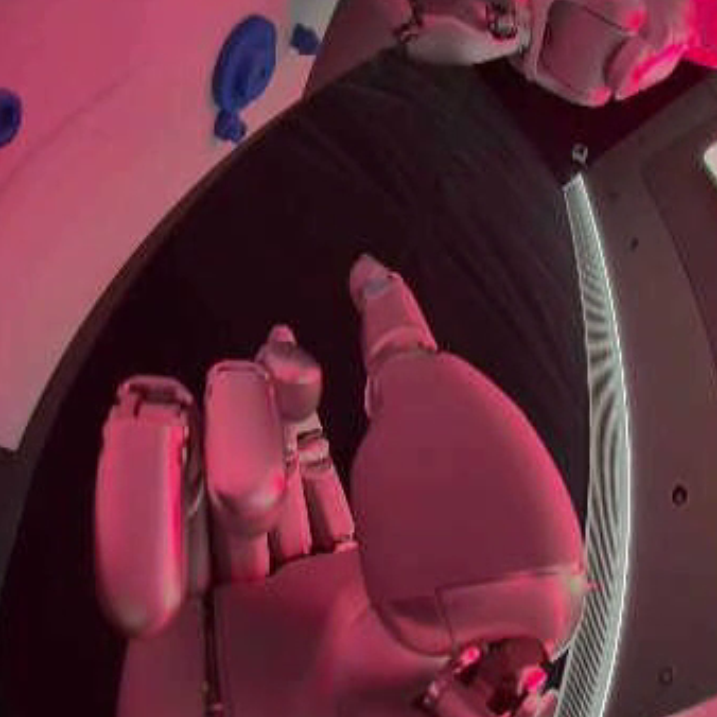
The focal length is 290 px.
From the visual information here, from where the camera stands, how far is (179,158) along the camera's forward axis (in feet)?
0.54

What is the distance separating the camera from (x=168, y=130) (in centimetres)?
13.6

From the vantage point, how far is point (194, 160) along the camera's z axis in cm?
18.3

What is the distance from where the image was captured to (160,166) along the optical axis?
14.8 cm

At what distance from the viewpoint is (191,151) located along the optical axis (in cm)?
17.4

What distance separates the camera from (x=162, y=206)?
6.93 inches

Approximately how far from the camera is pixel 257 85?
0.17 metres

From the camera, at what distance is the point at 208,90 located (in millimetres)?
149

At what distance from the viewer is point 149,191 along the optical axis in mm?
152
